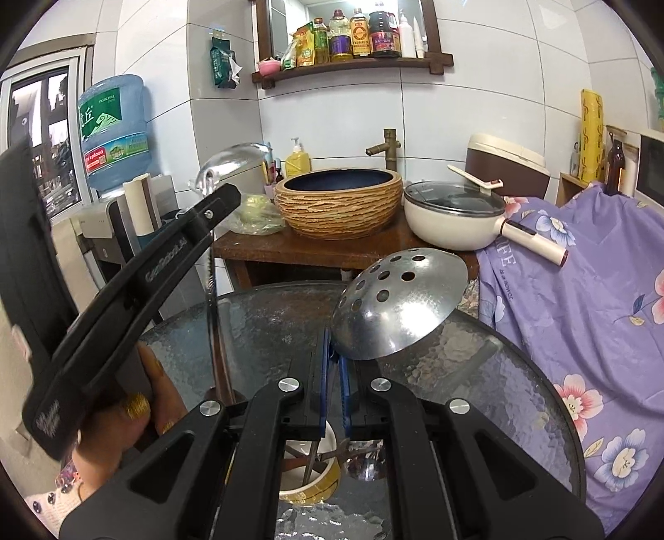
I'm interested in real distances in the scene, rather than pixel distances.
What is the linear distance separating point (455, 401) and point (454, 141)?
986 millimetres

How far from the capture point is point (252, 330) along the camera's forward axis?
0.424m

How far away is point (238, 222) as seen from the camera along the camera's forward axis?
733 millimetres

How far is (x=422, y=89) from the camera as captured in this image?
2.377 feet

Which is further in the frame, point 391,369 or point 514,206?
point 514,206

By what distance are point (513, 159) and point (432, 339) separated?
60.4cm

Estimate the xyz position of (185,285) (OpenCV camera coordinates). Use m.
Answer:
(-0.569, 0.068, 0.881)

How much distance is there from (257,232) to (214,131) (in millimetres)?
395

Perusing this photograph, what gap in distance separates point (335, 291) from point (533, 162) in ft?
2.380

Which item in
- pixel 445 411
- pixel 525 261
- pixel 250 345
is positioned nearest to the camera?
pixel 445 411

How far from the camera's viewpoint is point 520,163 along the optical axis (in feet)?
1.818

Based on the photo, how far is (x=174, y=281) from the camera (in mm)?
77

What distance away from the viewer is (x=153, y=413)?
0.087m

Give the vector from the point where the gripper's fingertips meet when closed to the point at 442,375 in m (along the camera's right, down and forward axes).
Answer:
(0.154, 0.113, 0.180)

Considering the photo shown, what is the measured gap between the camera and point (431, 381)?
0.305m

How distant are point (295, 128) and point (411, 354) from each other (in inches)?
37.51

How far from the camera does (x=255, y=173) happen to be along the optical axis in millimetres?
973

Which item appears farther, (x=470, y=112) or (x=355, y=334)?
(x=470, y=112)

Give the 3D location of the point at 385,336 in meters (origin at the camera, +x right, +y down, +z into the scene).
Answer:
(0.020, 0.025, 0.089)

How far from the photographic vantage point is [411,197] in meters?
0.590

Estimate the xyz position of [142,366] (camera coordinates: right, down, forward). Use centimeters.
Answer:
(-8.8, 4.6, 8.8)

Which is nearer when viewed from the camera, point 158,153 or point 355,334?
point 355,334

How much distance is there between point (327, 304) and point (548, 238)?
522 mm

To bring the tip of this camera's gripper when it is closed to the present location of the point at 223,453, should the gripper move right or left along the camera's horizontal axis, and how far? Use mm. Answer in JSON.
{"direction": "left", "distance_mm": 34}

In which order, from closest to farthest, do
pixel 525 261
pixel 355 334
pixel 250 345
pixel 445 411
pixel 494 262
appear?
1. pixel 445 411
2. pixel 355 334
3. pixel 250 345
4. pixel 525 261
5. pixel 494 262

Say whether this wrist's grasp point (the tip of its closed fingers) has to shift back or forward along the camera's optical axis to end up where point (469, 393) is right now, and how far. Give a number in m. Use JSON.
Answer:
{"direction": "forward", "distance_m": 0.145}

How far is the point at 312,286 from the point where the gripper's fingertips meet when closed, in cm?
40.1
